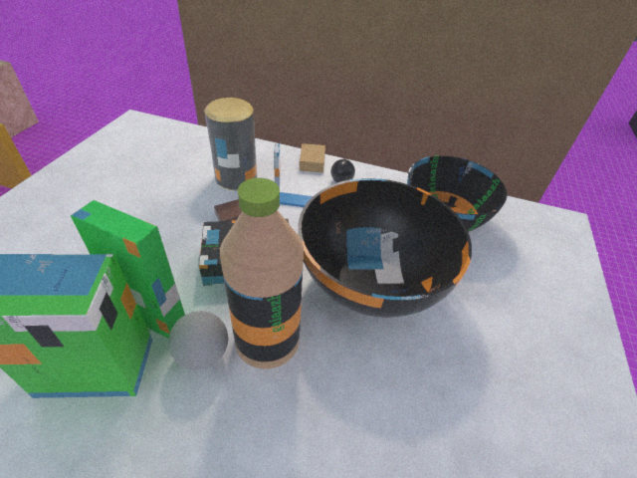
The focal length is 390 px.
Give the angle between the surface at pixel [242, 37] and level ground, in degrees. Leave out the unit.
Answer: 90
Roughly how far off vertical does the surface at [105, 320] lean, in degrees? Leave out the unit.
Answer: 0
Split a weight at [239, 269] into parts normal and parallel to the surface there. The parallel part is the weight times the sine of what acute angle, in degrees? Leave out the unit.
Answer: 62
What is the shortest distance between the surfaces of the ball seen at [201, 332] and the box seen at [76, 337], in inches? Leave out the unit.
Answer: 1.1
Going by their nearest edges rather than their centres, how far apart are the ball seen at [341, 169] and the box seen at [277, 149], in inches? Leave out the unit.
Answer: 3.1
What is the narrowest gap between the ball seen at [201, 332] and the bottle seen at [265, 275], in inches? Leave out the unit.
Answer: 0.2
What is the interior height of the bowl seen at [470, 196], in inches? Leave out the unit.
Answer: 2.5
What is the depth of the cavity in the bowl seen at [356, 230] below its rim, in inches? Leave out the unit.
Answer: 3.3
